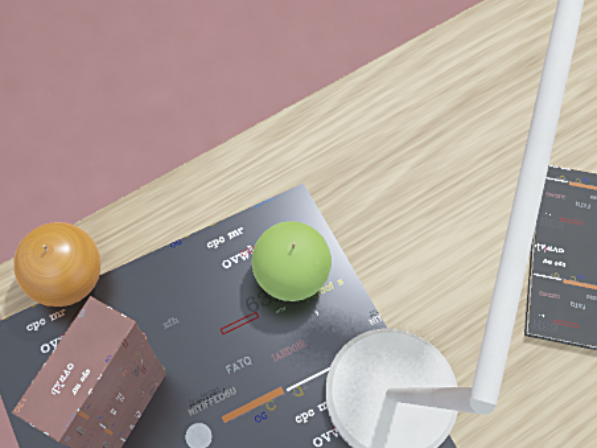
**What's the length of the vector from the spot at (534,179) to the box located at (94,383)?
(A) 171 millimeters
(B) 526 millimeters
(C) 925 millimeters
(D) 300 millimeters**
D

**Give me the depth of the box located at (94,383).
(A) 465 millimeters
(B) 247 millimeters**
A

**How far is the coin located at (198,436) from where the picture was taken?
(A) 293 millimeters
(B) 622 millimeters**
B

**Which of the two, the spot at (58,230) or the spot at (106,319), is further from the camera?
(A) the spot at (58,230)
(B) the spot at (106,319)**
A

**Guess how far the spot at (548,337) is from the lens.
(A) 1304 millimeters
(B) 674 millimeters**
B

**Please determine whether the spot at (534,179) is closer to the camera than the spot at (272,185).
(A) No
(B) Yes**
B

**How far is the spot at (558,296) from me, looking through this camera?
(A) 681 millimeters
(B) 435 millimeters**
A

